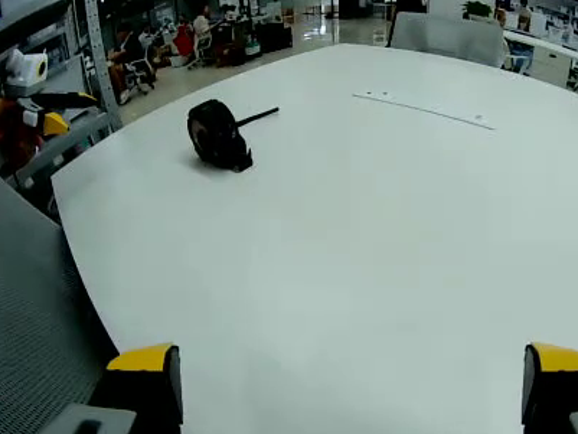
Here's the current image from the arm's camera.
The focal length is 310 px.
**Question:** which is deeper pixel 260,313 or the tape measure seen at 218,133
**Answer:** tape measure seen at 218,133

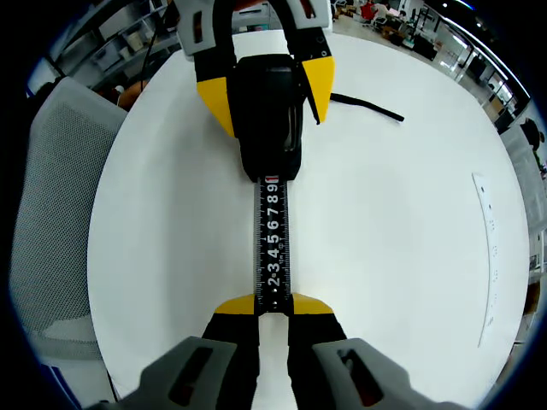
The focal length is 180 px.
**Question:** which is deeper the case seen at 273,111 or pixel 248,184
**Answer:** pixel 248,184

